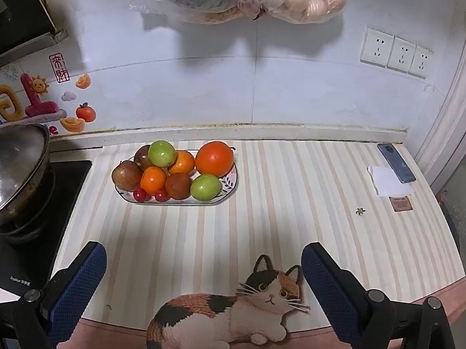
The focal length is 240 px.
need width of the green fruit seen at (205,187)
Report lengths in mm.
=> approximately 59 millimeters
Can you tell how far the big orange seen at (214,158) is from the camera? Report lengths in mm.
=> approximately 496 millimeters
